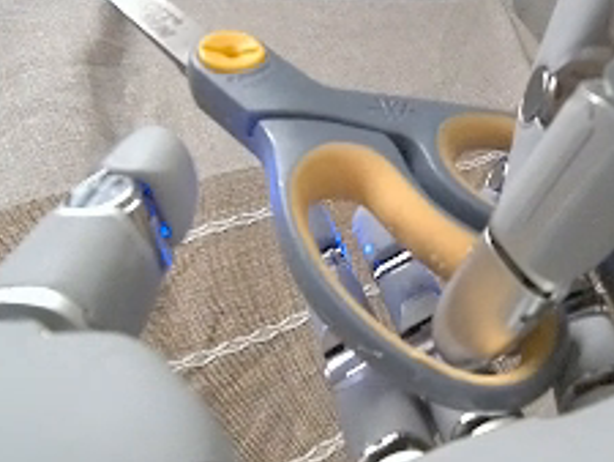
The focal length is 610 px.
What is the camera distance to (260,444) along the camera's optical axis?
0.491 m

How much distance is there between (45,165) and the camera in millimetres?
561

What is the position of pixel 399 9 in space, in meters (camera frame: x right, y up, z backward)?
(0.140, 0.292, -0.880)

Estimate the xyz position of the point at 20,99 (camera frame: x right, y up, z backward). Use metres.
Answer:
(-0.242, 0.104, -0.592)

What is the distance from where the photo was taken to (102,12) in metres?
0.675

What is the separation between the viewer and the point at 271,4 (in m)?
0.795

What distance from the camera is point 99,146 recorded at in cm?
58.8

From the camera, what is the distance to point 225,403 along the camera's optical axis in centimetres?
50.1

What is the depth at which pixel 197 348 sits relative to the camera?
519 millimetres

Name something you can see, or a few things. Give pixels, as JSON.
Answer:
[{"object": "yellow pivot", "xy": [230, 50]}]

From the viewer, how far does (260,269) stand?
577mm
